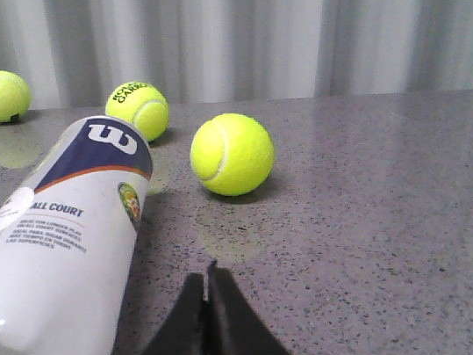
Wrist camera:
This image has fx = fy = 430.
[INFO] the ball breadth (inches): 2.5
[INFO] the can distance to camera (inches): 6.6
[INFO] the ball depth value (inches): 12.4
